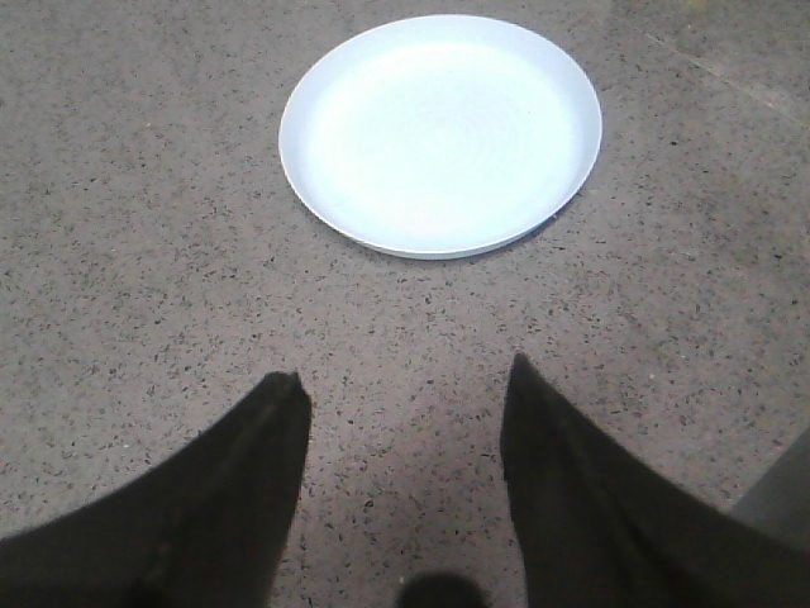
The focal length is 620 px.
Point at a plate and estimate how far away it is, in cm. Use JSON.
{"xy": [442, 133], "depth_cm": 37.3}
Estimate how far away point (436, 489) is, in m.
0.270
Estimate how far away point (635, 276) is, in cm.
31.5
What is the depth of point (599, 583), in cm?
7.8
